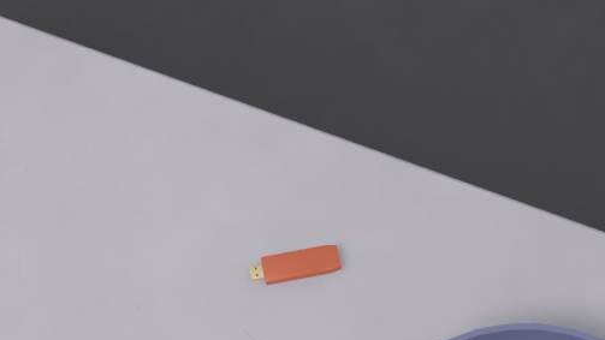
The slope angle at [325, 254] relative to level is 2 deg.
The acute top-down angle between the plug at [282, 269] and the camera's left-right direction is 12 deg.
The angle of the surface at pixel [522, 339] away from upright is 18 deg.
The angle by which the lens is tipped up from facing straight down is 21 deg.
